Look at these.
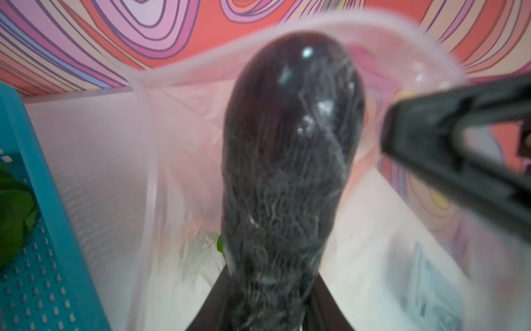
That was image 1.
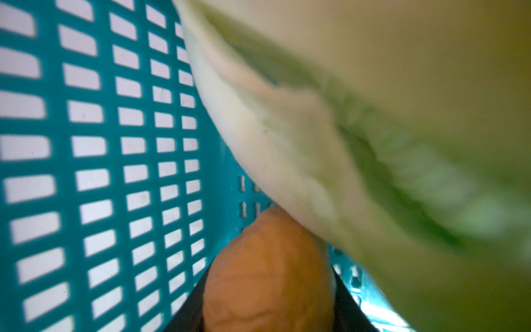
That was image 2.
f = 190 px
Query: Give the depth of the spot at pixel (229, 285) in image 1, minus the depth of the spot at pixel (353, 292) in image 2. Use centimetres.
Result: -4.2 cm
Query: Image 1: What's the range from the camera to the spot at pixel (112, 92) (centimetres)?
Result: 37.2 cm
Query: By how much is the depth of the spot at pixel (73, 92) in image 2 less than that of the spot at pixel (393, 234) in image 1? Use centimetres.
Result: 33.1 cm
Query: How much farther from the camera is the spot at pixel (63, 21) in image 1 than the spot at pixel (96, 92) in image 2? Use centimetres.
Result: 21.1 cm
